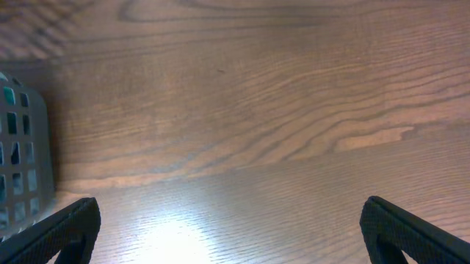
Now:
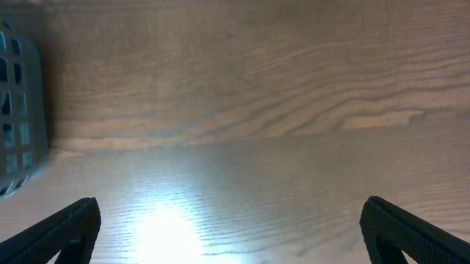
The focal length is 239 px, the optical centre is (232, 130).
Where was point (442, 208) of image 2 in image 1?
[448, 222]
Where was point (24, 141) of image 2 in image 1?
[32, 187]
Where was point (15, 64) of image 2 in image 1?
[24, 116]
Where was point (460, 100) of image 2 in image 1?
[448, 113]
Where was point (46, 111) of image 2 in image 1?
[52, 156]
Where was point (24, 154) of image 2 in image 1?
[32, 200]
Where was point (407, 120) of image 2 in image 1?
[399, 137]
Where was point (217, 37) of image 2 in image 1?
[208, 74]
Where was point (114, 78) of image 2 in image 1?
[115, 120]
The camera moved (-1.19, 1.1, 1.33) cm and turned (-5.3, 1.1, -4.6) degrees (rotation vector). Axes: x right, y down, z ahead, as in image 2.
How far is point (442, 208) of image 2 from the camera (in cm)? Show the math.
Same point in image 1: (448, 222)
Lens distortion: small
With the camera's turn undone = (448, 222) rotated by (5.3, -1.1, 4.6) degrees = (426, 212)
Disparity in x = 426 − 442 = -16 px
Pixels from centre = 426 − 232 = 194 px
Depth = (focal length × move right − pixels from centre × move ahead) ÷ disparity = (239 × (-1.19) − 194 × 1.33) ÷ (-16) = (-284.41 − 258.02) ÷ (-16) = -542.43 ÷ (-16) = 33.9 cm
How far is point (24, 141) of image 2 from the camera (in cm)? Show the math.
Same point in image 1: (32, 187)
Lens distortion: small
With the camera's turn undone = (32, 187) rotated by (5.3, -1.1, 4.6) degrees = (24, 149)
Disparity in y = 149 − 141 = 8 px, too small to triangulate
Depth ≈ 28.2 cm
